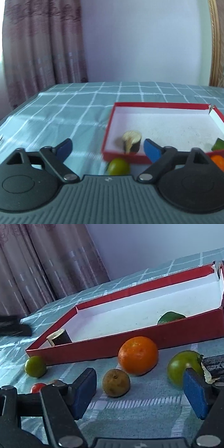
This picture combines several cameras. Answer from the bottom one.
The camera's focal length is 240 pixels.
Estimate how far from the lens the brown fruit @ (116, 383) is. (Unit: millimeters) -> About 220 mm.
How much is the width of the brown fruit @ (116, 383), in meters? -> About 0.028 m.
